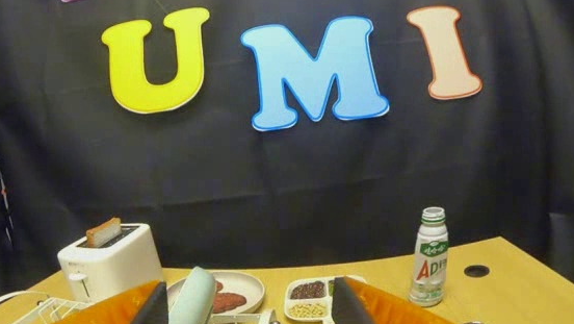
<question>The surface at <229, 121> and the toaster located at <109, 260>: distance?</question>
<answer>49cm.</answer>
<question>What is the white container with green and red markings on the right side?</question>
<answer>A drink bottle</answer>
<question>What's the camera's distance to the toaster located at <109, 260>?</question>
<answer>49cm.</answer>
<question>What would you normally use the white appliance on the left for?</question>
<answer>Toasting bread</answer>
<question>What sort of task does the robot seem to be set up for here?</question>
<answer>Preparing or serving a meal</answer>
